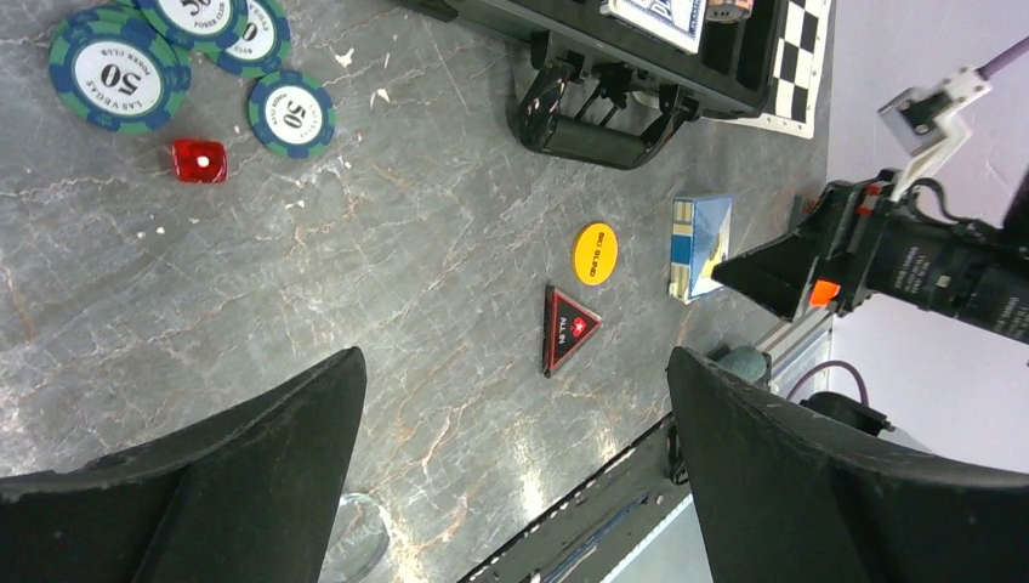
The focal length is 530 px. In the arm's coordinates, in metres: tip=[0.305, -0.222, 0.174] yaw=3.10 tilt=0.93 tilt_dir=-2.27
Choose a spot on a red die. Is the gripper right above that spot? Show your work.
Red die: pixel (198, 157)
Where the gripper would land: (317, 282)
Gap right in the image ≈ -0.051 m
Gap up in the image ≈ 0.061 m
Image right, in the arm's axes = (cos(yaw), sin(yaw)) = (cos(3.10), sin(3.10)) = (-0.999, 0.042)
Image up, in the arm's axes = (-sin(yaw), cos(yaw)) = (-0.042, -0.999)
Move = gap right × image right + gap up × image up = -0.051 × (-0.999, 0.042) + 0.061 × (-0.042, -0.999) = (0.048, -0.063) m
Target = tip + move = (0.305, -0.222) + (0.048, -0.063) = (0.353, -0.285) m
Distance to move = √(0.048² + (-0.063)²) = 0.079 m
Lined up (within 0.02 m)? 0.079 ≥ 0.02, so no
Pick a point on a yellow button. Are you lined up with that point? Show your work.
Yellow button: pixel (595, 252)
Where the gripper would land: (317, 282)
Gap right in the image ≈ 0.210 m
Gap up in the image ≈ 0.000 m
Image right, in the arm's axes = (cos(yaw), sin(yaw)) = (cos(3.10), sin(3.10)) = (-0.999, 0.042)
Image up, in the arm's axes = (-sin(yaw), cos(yaw)) = (-0.042, -0.999)
Move = gap right × image right + gap up × image up = 0.210 × (-0.999, 0.042) + 0.000 × (-0.042, -0.999) = (-0.210, 0.009) m
Target = tip + move = (0.305, -0.222) + (-0.210, 0.009) = (0.095, -0.213) m
Distance to move = √((-0.210)² + 0.009²) = 0.210 m
Lined up (within 0.02 m)? 0.210 ≥ 0.02, so no
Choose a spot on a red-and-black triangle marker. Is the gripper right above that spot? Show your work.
Red-and-black triangle marker: pixel (569, 321)
Where the gripper would land: (317, 282)
Gap right in the image ≈ 0.181 m
Gap up in the image ≈ -0.050 m
Image right, in the arm's axes = (cos(yaw), sin(yaw)) = (cos(3.10), sin(3.10)) = (-0.999, 0.042)
Image up, in the arm's axes = (-sin(yaw), cos(yaw)) = (-0.042, -0.999)
Move = gap right × image right + gap up × image up = 0.181 × (-0.999, 0.042) + (-0.050) × (-0.042, -0.999) = (-0.179, 0.058) m
Target = tip + move = (0.305, -0.222) + (-0.179, 0.058) = (0.126, -0.164) m
Distance to move = √((-0.179)² + 0.058²) = 0.188 m
Lined up (within 0.02 m)? 0.188 ≥ 0.02, so no
